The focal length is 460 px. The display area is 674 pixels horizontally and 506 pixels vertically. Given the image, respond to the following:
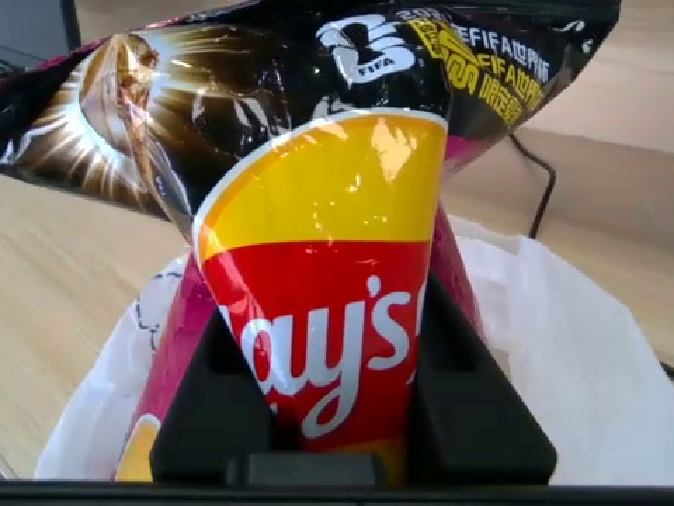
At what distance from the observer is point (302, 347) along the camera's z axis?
2.85 inches

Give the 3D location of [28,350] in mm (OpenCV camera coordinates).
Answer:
(-246, 78, 345)

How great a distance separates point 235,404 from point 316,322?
0.019 meters

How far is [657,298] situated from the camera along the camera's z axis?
343 mm

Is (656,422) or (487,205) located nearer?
(656,422)

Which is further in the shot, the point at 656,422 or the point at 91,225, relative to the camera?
the point at 91,225

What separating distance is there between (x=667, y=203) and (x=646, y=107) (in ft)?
0.287

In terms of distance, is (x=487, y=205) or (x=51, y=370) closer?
(x=51, y=370)

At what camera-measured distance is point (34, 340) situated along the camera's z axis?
35.3 cm

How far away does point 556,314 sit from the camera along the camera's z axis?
0.843 ft

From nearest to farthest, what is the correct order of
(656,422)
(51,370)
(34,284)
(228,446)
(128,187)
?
(228,446) → (128,187) → (656,422) → (51,370) → (34,284)

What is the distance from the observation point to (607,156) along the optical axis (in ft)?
1.543

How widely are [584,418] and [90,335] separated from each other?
339 millimetres

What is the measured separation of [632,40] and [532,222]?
0.166 meters

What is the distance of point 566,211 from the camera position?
16.70 inches

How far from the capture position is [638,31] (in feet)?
1.292

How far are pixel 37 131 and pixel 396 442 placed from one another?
0.311 feet

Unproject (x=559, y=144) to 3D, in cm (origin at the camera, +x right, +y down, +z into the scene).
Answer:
(22.7, -11.2, 49.6)

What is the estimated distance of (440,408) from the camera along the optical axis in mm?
74

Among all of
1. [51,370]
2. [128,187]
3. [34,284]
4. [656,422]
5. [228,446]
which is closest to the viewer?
[228,446]

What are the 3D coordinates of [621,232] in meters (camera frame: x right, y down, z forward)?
(0.230, -0.017, 0.397)

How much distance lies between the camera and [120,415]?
0.730 ft

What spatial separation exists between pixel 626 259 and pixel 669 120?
5.87 inches
